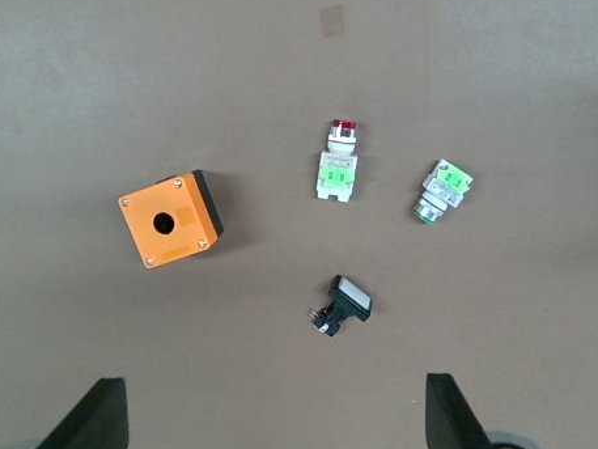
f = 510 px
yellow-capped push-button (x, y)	No yellow-capped push-button in view
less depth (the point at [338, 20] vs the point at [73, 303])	The point at [338, 20]
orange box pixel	[170, 219]
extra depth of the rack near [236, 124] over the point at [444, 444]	Can't see any rack
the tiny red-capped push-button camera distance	51.1 cm
